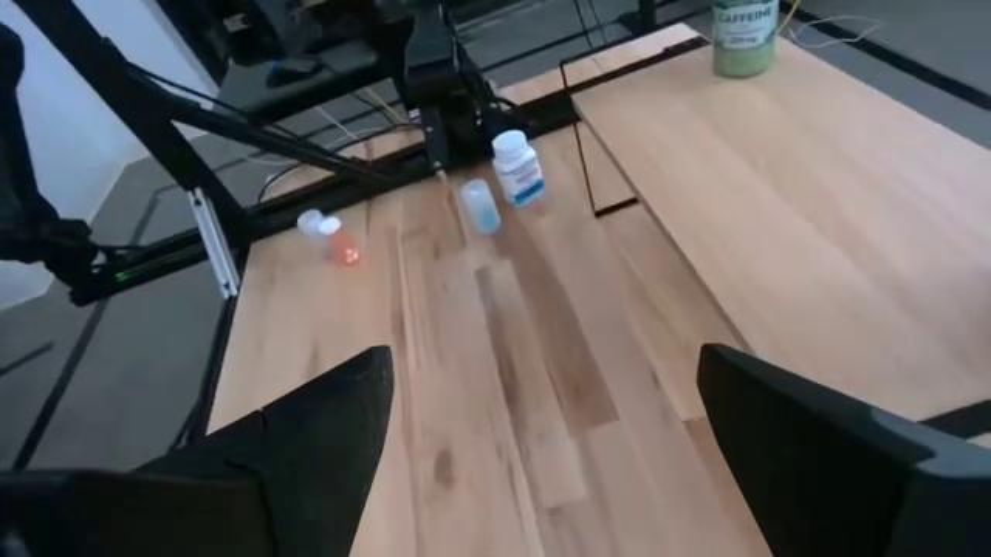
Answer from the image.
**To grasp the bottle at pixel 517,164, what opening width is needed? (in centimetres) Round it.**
5 cm.

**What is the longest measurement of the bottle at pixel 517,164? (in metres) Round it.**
0.09 m.

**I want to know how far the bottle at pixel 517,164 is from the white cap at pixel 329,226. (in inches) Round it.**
9 in.

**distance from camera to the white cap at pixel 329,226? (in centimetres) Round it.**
60 cm.

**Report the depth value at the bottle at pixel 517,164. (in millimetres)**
581 mm.

